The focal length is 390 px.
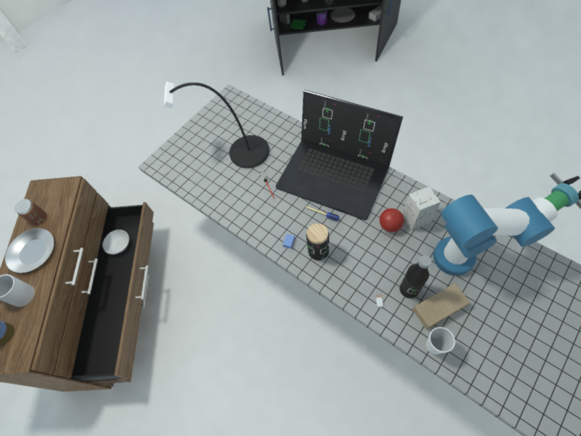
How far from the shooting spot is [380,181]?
1.399m

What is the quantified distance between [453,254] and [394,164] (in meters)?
1.160

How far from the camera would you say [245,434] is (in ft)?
5.368

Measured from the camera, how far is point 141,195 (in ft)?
7.488

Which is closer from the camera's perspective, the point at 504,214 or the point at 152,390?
the point at 504,214

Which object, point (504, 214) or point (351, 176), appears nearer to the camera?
point (504, 214)

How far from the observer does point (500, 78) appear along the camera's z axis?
2.495m

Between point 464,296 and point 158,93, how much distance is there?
93.71 inches

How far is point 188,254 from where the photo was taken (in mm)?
2069

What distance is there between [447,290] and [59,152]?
97.09 inches

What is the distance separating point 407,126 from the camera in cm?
236.8

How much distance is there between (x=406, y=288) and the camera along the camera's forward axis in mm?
1148

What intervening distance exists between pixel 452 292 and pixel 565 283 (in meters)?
0.356

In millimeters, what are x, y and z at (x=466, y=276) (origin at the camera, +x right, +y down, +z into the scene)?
(554, 184, 1215)

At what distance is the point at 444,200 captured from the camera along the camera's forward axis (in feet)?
4.440

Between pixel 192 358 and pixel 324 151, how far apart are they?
1.130m

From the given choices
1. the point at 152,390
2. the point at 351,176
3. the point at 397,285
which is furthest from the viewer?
the point at 152,390

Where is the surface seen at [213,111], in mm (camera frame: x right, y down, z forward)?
(-331, -456, 1655)

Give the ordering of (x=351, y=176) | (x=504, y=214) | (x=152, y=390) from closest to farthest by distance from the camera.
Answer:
1. (x=504, y=214)
2. (x=351, y=176)
3. (x=152, y=390)

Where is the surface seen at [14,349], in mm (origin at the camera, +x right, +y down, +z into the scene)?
(-945, 451, 1321)

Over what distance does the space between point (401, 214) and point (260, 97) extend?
5.418 feet

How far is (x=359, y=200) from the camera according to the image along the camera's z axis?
1366 millimetres

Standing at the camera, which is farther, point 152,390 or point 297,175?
point 152,390
